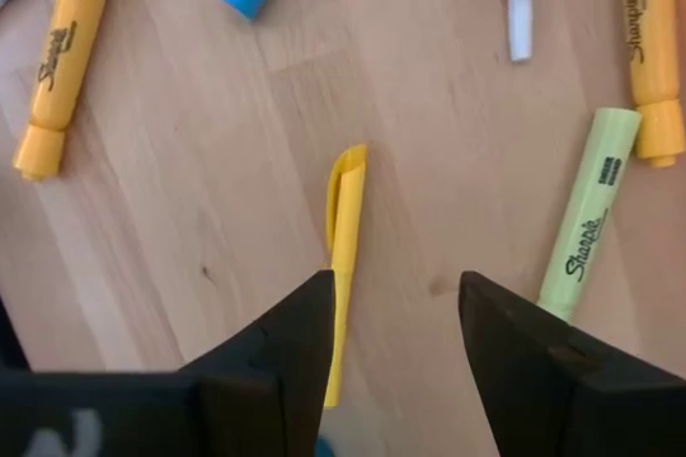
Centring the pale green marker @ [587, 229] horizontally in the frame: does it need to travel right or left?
left

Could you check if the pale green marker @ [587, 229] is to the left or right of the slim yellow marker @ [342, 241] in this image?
right

